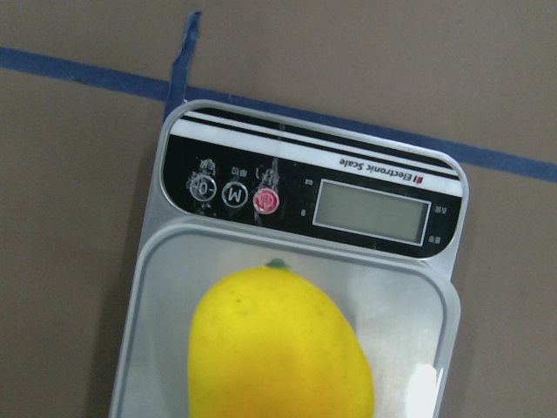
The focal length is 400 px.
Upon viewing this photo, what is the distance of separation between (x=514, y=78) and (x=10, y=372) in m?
0.29

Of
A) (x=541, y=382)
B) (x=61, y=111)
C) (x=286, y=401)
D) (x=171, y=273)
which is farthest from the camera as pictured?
(x=541, y=382)

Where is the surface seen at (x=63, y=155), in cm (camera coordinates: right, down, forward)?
(-10.3, -2.7, 19.3)

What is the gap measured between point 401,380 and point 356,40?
0.16m

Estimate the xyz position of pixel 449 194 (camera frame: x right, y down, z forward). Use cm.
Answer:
(7.9, -0.8, 18.8)

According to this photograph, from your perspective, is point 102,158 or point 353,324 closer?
point 353,324

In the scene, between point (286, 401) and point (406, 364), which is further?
point (406, 364)

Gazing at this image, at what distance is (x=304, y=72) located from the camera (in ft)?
0.65

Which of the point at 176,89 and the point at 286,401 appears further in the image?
the point at 176,89

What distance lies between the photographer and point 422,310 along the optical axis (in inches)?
6.92

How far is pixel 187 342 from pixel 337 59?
0.15 m

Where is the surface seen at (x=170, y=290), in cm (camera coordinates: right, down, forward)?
(-4.5, 3.2, 16.6)

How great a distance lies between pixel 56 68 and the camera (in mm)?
190

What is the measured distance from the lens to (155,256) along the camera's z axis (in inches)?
6.49

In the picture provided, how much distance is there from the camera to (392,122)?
0.671ft

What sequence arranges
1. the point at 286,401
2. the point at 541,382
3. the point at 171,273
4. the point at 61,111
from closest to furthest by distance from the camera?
the point at 286,401
the point at 171,273
the point at 61,111
the point at 541,382

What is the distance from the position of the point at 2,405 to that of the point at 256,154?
17.6 centimetres

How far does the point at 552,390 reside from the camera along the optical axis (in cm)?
22.1

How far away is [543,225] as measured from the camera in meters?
0.21

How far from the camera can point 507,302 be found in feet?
0.70

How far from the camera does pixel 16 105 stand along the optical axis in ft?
0.62

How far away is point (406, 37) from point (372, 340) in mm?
147

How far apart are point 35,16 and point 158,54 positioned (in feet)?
0.19
